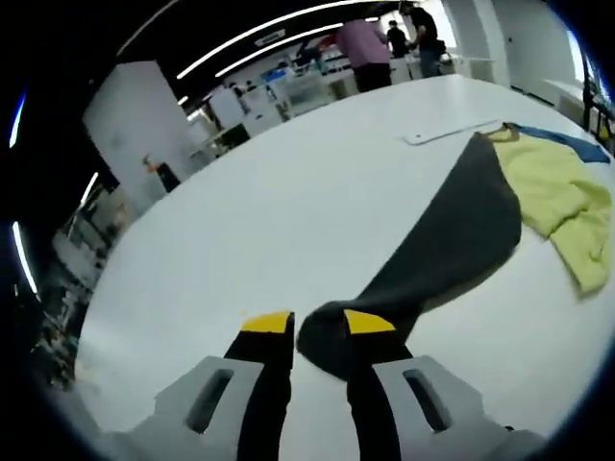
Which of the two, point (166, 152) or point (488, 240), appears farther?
point (166, 152)

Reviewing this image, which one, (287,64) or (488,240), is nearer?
(488,240)

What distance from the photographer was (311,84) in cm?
177.1

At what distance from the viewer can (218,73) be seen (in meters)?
3.703

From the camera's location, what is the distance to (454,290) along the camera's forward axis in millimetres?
156

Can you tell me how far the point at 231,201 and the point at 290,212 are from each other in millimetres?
220

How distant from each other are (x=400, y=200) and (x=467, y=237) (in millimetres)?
108

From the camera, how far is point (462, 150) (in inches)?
10.76

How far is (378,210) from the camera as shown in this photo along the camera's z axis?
0.266 meters

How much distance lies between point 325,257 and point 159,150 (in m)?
2.631

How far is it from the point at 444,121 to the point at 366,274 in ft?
1.353

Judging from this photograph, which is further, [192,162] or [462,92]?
[192,162]

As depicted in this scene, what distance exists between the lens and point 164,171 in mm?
1908

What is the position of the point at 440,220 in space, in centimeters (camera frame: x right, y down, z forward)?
(14.7, -0.7, 20.9)

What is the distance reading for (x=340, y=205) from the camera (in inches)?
12.08

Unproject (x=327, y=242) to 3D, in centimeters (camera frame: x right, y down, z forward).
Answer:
(1.5, 2.1, 26.8)

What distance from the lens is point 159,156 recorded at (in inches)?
72.21
